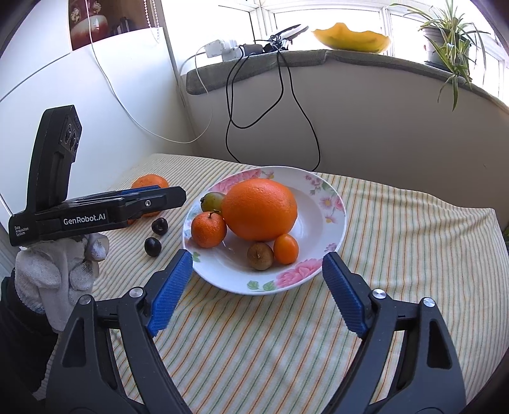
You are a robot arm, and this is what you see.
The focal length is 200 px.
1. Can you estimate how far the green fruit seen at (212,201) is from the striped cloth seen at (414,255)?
~233 mm
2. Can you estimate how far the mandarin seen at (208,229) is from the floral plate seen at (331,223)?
~120 mm
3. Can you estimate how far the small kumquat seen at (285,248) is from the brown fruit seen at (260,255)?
~23 mm
